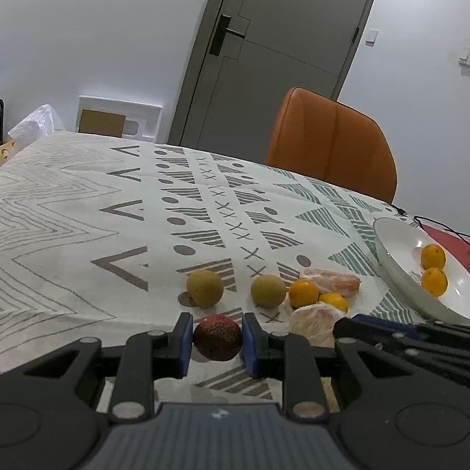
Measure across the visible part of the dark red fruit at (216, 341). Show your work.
Physical size ≈ 2.0 cm
Edge pixels: (208, 359), (228, 317)
Apparent size = √((228 - 208)² + (359 - 317)²) = 47 px
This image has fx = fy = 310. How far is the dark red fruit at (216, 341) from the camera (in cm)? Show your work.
Depth = focal length × physical size / apparent size = 310 × 2.0 / 47 = 13.2 cm
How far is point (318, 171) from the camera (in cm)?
82.2
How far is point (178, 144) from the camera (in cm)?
164.0
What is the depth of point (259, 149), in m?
1.729
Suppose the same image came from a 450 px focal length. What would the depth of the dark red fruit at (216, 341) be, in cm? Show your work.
Depth = focal length × physical size / apparent size = 450 × 2.0 / 47 = 19.1 cm
